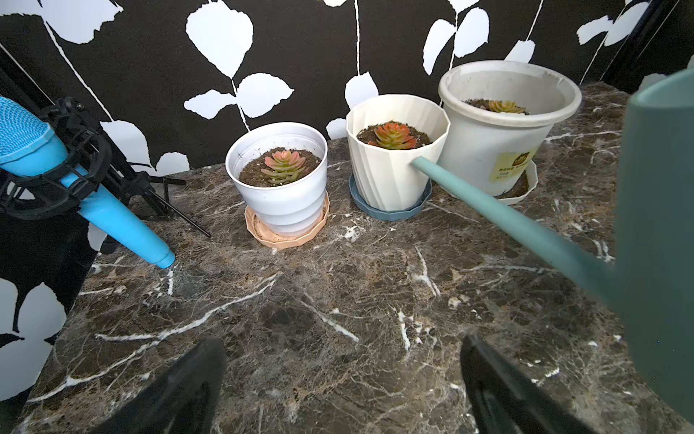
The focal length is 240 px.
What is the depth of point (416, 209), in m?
0.37
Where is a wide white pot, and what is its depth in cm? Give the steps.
Pixel: (287, 207)
Edges: (276, 123), (276, 233)
Apparent size = 233 - 123 = 110 px
True size ≈ 14.9 cm
Distance = focal length × true size / apparent size = 240 × 14.9 / 110 = 32.5 cm
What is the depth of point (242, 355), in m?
0.28
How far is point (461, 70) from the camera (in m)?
0.38
